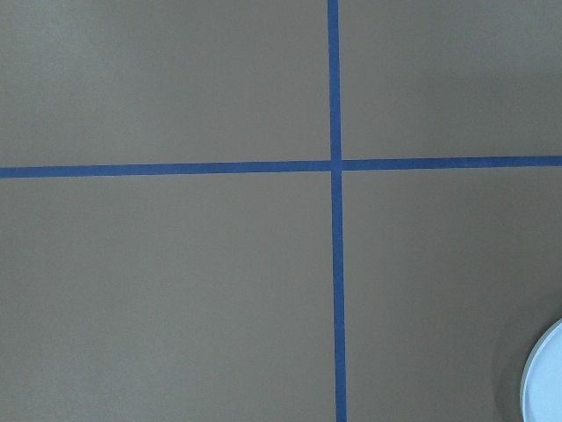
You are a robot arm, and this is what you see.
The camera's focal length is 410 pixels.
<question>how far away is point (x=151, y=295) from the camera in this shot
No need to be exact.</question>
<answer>Looks like 38 centimeters.</answer>
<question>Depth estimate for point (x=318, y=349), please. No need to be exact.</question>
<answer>38 centimeters from the camera.</answer>
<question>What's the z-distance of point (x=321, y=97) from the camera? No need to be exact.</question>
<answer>I'd say 38 centimeters.</answer>
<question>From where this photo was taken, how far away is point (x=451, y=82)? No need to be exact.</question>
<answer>38 centimeters or so.</answer>
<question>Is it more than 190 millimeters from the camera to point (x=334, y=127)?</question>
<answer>yes</answer>
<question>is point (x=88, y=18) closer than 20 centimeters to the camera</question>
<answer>no</answer>
